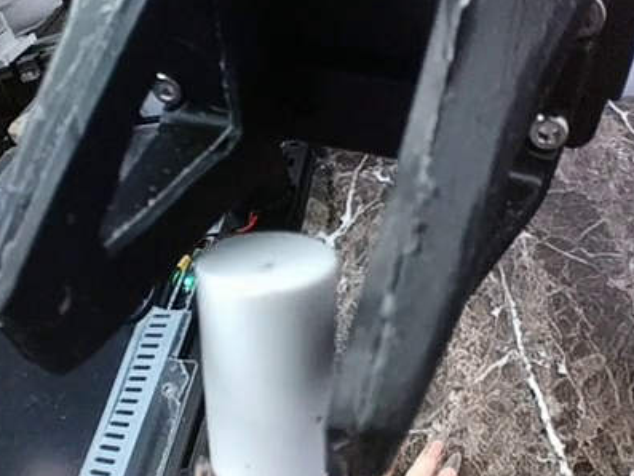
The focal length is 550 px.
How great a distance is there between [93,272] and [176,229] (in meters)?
0.020

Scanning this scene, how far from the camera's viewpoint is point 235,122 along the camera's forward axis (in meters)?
0.096

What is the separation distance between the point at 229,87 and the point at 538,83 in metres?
0.056

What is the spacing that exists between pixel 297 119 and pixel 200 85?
1.04 inches

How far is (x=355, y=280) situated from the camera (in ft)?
1.509

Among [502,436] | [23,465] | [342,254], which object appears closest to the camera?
[502,436]

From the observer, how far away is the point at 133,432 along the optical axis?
0.382 m

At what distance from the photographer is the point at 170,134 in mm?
94

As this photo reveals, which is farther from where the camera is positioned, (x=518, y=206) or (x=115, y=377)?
(x=115, y=377)

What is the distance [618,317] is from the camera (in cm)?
37.9

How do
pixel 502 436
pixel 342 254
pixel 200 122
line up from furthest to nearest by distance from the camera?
pixel 342 254 → pixel 502 436 → pixel 200 122

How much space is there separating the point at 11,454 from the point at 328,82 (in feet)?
1.396

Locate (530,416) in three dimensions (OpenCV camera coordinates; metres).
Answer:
(0.146, 0.120, 0.341)

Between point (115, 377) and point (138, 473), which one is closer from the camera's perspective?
point (138, 473)

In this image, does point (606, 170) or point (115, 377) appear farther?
point (606, 170)

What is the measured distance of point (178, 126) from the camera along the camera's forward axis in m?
0.097

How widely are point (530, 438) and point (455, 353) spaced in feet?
0.285

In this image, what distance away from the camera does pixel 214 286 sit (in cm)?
5.7

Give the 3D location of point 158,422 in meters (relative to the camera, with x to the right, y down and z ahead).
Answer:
(-0.117, 0.140, 0.386)

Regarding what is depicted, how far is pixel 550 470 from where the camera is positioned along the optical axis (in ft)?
1.015

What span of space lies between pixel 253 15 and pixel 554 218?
44.3cm

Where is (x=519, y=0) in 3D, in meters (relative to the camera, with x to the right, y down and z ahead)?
(0.021, -0.024, 0.050)

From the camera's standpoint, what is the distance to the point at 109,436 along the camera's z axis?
38.2 cm
